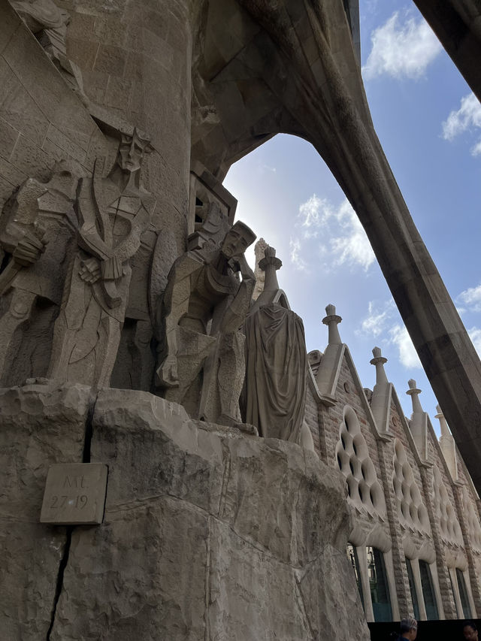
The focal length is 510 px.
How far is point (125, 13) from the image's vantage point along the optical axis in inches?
213

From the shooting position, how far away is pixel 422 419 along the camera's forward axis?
17297mm

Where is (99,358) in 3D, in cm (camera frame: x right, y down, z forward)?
(-80, 22, 291)

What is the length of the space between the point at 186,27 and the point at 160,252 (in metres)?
3.68

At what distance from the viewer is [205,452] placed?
2154 millimetres

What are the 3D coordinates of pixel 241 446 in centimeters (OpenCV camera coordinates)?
(1, 56, 228)

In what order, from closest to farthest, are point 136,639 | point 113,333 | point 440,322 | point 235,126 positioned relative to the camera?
point 136,639
point 113,333
point 440,322
point 235,126

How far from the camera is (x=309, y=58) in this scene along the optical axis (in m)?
8.05

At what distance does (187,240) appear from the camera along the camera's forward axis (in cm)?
436

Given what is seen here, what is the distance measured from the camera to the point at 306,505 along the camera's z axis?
2453 millimetres

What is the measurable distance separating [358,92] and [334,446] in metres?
7.21

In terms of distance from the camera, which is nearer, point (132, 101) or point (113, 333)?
point (113, 333)

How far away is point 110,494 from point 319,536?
1107 mm

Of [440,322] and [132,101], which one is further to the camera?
[440,322]

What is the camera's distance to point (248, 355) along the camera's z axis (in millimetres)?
4352

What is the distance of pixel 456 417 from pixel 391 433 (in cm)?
895

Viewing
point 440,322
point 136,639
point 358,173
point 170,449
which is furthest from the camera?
point 358,173

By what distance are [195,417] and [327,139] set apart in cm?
620

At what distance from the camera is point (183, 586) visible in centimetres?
180

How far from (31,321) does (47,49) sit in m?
2.59

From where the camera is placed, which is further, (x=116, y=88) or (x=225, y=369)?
(x=116, y=88)

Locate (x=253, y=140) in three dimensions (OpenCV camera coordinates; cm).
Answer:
(24, -328, 939)

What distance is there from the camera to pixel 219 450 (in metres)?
2.21
